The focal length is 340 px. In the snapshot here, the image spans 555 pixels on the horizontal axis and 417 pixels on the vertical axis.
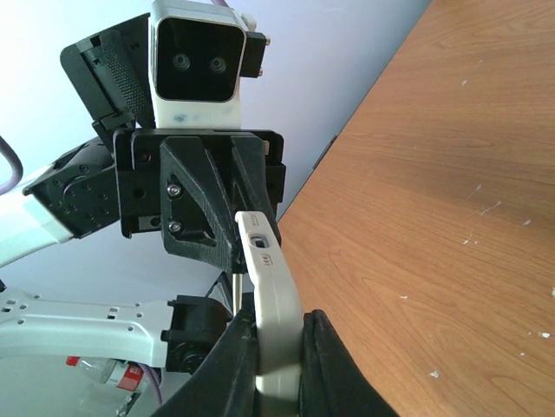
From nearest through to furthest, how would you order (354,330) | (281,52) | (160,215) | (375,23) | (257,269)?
(257,269) → (160,215) → (354,330) → (281,52) → (375,23)

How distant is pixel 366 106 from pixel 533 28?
0.270 metres

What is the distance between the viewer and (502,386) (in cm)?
24.9

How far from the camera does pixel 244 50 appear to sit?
0.174 meters

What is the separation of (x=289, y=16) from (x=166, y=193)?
1.958ft

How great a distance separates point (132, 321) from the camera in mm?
380

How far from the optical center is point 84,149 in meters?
0.279

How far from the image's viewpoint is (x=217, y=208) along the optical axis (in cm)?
14.4

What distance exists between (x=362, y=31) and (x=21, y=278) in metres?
0.823

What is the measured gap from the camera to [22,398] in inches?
27.00

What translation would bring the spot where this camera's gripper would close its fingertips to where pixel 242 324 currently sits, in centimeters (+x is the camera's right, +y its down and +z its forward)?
(-1.0, -0.3, -1.0)

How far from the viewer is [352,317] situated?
396mm

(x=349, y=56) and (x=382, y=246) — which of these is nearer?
(x=382, y=246)

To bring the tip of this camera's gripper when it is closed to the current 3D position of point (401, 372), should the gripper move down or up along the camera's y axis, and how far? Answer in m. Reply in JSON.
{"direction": "down", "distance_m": 0.122}

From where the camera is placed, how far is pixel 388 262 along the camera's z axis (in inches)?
15.67

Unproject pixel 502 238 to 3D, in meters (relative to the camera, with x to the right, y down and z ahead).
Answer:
(0.205, 0.029, 0.306)

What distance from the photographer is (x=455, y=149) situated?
0.405 metres

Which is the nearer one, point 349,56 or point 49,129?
point 49,129

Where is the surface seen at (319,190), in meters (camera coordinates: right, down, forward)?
(0.076, -0.029, 0.609)

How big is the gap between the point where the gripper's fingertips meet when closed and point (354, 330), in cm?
32.0

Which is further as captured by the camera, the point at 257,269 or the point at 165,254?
the point at 165,254

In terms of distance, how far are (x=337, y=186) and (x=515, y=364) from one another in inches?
14.23

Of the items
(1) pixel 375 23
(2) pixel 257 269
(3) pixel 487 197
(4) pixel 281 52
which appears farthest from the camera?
(1) pixel 375 23

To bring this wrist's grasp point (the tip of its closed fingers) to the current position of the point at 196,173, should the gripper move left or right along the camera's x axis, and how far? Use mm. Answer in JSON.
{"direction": "left", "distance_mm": 39}

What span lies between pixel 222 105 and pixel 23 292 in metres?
0.351

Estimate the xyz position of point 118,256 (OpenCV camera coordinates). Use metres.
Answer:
(-0.314, 0.098, 0.667)

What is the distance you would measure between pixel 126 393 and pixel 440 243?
75.8 cm
